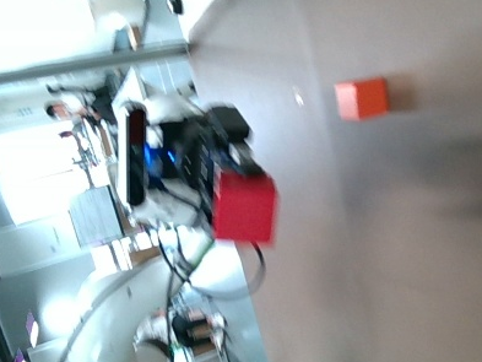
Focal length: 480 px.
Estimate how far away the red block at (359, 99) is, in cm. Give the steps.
Actual span ≈ 6.6 cm
Edges: (338, 102), (386, 96)
Apparent span = √((386 - 338)² + (102 - 96)²) = 48 px
Distance from the camera = focal length · actual span / apparent span = 480 · 6.6 / 48 = 66.0 cm
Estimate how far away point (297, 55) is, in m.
0.820
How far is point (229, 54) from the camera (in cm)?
111.0
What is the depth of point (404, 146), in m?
0.631
